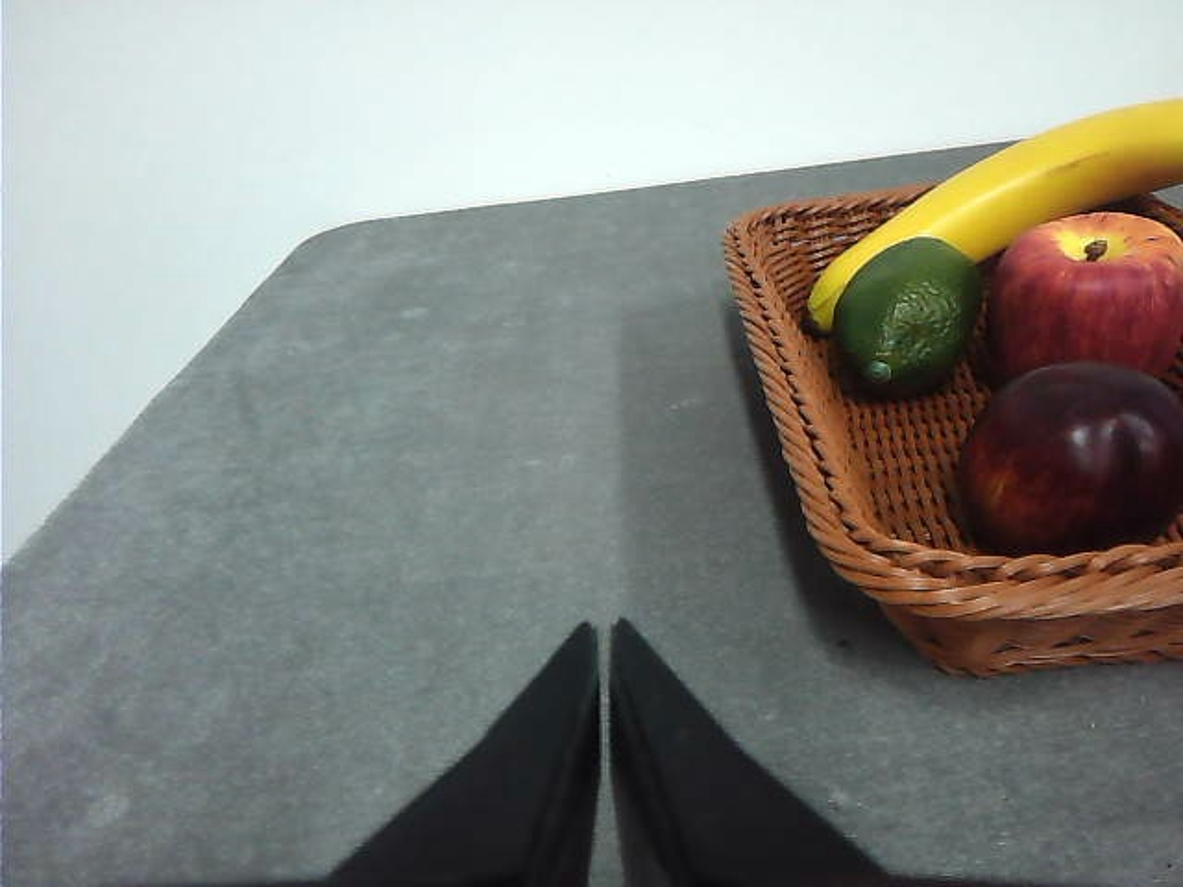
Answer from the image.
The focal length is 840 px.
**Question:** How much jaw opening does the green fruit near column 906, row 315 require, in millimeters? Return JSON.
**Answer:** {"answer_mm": 52}

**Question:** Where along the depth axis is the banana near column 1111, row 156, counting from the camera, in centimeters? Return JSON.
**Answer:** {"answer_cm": 35.6}

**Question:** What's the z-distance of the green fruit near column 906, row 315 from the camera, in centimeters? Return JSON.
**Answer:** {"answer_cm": 33.1}

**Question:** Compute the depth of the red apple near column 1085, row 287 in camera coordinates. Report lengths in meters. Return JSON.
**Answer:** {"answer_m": 0.299}

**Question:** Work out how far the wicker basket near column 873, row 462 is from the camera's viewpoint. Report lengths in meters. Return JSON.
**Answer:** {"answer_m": 0.326}

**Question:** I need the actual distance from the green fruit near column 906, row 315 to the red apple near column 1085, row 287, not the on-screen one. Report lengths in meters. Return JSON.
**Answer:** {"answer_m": 0.061}

